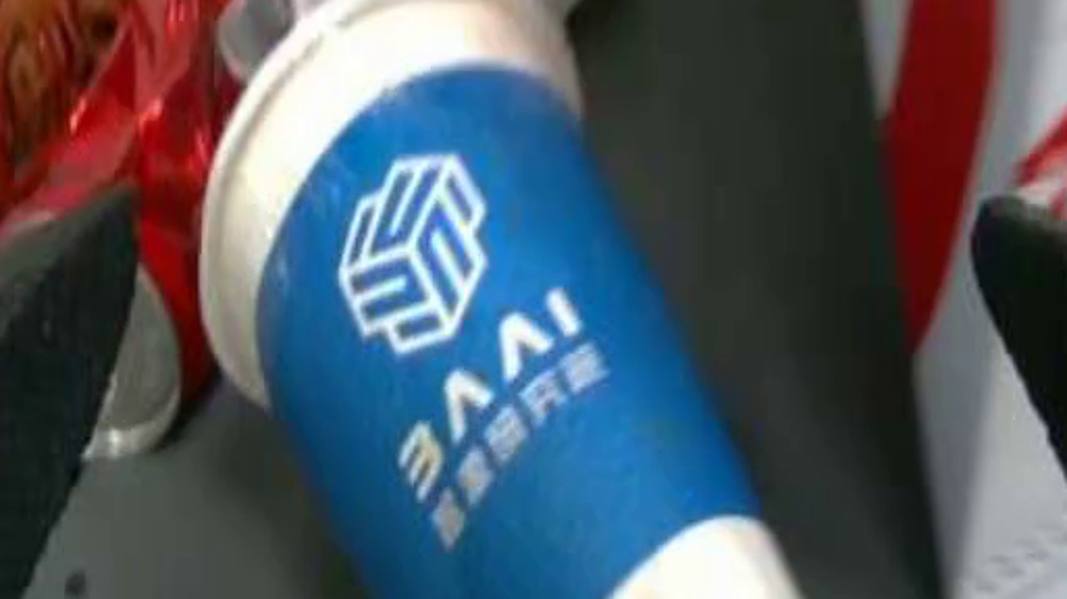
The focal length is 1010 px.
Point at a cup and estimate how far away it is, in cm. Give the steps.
Location: (425, 288)
Endpoints: (327, 505), (683, 354)
Apparent size = √((683 - 327)² + (505 - 354)²) = 387 px
Actual size ≈ 6.5 cm
Depth = focal length × actual size / apparent size = 1010 × 6.5 / 387 = 17.0 cm
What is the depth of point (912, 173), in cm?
20.5
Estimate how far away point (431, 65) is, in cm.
19.4
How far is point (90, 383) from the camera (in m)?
0.108
